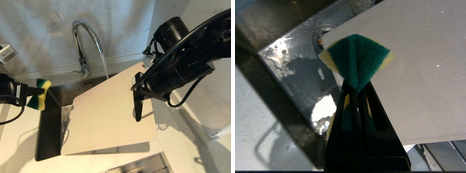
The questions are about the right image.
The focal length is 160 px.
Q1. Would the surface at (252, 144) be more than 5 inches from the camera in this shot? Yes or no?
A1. Yes

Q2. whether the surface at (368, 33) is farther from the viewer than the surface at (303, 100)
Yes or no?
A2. No

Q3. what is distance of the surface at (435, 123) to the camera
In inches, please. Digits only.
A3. 10.2

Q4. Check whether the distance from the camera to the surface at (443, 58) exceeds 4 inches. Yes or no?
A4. Yes

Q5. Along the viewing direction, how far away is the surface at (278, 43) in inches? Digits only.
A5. 22.1

